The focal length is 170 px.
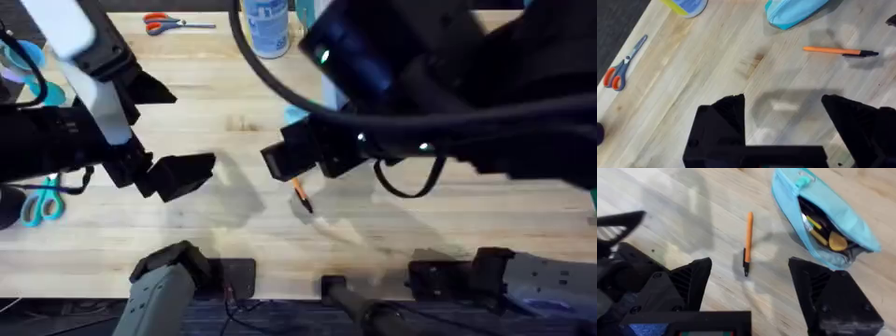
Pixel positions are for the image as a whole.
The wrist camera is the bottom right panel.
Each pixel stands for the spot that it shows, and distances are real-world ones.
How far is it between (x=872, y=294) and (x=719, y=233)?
353 millimetres

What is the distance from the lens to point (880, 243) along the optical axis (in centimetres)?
34.7

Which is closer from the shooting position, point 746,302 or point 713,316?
point 713,316

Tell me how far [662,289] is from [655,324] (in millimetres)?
36

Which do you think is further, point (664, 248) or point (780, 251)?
point (664, 248)

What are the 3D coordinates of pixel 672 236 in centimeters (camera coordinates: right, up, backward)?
(-18.5, 3.1, -41.6)

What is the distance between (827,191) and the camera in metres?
0.298

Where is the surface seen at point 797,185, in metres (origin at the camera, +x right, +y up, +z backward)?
(0.077, 0.102, -0.271)

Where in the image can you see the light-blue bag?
(824, 214)

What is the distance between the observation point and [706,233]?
1.321 ft

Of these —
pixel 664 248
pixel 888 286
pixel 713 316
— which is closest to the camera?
pixel 713 316

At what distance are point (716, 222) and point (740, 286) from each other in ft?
0.525

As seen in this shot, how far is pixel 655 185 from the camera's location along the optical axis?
0.415m

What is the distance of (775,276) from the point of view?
15.12 inches

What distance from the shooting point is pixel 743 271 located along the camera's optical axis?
1.295 feet

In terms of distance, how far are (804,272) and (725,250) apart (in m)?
0.268

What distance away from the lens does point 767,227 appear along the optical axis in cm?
38.0

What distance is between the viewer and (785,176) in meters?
0.282
